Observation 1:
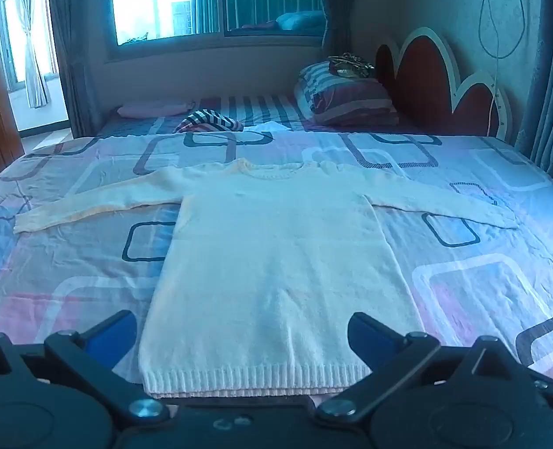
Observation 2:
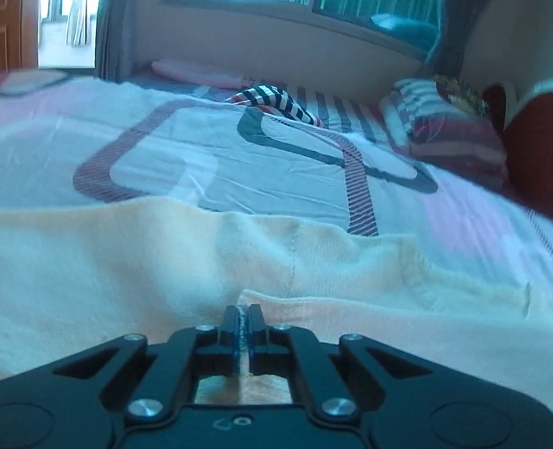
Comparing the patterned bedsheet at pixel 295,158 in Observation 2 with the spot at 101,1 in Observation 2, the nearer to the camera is the patterned bedsheet at pixel 295,158 in Observation 2.
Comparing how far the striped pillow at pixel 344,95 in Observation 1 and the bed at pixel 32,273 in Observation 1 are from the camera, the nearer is the bed.
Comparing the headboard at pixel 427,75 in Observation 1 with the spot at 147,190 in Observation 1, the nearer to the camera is the spot at 147,190 in Observation 1.
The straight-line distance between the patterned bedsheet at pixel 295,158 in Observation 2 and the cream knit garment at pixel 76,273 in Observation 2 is 0.23 m.
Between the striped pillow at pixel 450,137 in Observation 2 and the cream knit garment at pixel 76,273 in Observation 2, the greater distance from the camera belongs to the striped pillow.
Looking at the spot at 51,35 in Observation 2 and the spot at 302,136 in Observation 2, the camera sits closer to the spot at 302,136 in Observation 2.
